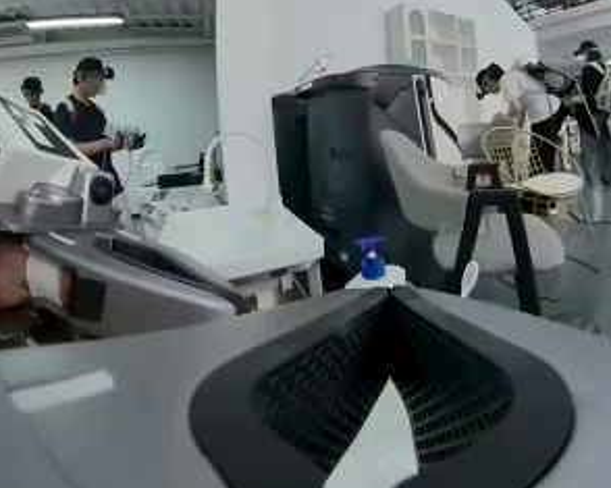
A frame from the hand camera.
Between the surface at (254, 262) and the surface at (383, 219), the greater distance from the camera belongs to the surface at (383, 219).
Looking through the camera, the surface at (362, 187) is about 118.4 centimeters away.
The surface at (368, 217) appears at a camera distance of 120.5 centimeters.
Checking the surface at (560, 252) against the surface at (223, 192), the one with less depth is the surface at (560, 252).
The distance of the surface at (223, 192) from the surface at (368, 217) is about 92.4 centimeters.
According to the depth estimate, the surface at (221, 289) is 16.2 centimeters from the camera.
